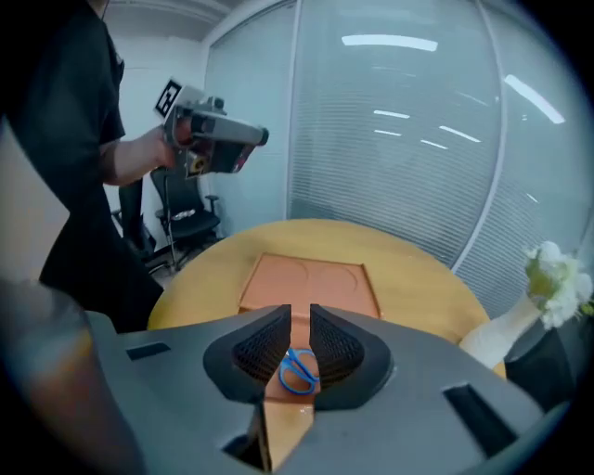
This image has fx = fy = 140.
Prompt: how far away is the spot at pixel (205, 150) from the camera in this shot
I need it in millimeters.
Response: 172 mm

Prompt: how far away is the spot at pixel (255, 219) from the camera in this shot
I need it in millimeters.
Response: 1225 mm

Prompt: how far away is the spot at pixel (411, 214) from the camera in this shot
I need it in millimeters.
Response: 577 mm

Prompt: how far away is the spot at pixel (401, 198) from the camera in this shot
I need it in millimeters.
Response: 578 mm

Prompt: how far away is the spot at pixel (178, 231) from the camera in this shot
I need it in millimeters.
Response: 1103 mm

